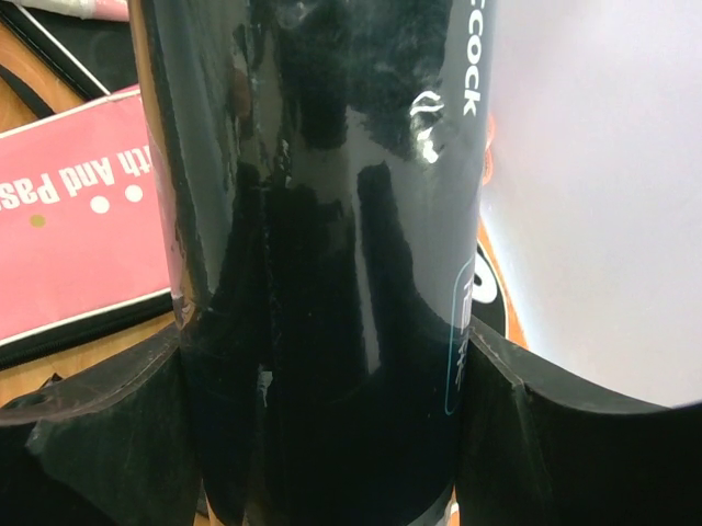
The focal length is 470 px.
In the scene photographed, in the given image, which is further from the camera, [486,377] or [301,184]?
[486,377]

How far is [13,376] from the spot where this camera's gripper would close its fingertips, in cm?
21.5

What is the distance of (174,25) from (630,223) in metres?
0.616

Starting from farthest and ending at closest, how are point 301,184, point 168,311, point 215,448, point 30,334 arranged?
point 168,311
point 30,334
point 215,448
point 301,184

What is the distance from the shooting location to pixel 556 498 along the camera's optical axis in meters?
0.074

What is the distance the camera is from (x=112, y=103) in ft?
1.052

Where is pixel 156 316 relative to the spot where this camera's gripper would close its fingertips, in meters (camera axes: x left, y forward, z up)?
(0.119, 0.163, -0.019)

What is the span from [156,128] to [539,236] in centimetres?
63.6

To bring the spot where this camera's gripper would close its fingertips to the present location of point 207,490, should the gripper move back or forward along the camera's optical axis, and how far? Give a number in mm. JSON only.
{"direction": "back", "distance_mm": 37}

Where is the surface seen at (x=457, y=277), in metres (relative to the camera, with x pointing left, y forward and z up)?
(-0.020, 0.088, -0.003)

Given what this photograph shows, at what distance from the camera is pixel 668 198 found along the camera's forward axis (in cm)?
54.1

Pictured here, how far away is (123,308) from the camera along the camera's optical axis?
0.292 m

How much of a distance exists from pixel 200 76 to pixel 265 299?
35 mm

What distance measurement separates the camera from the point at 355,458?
0.289 ft

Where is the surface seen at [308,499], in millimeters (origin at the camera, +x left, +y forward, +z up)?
(8, 90, -45)

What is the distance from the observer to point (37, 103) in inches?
12.05

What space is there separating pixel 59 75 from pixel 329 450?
35.5 cm

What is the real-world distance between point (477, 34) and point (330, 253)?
0.040m

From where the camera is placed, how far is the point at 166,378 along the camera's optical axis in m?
0.100

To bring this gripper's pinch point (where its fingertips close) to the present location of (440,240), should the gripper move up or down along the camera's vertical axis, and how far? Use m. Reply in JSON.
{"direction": "up", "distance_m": 0.021}

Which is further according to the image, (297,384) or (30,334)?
(30,334)

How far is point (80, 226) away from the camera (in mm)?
290

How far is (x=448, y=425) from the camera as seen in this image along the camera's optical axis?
10.2 centimetres

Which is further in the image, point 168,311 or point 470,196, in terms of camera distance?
point 168,311

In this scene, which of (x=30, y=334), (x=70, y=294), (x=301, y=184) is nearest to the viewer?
(x=301, y=184)

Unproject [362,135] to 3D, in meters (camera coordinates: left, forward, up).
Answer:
(-0.002, 0.068, 0.018)

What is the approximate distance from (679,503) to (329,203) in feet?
0.181
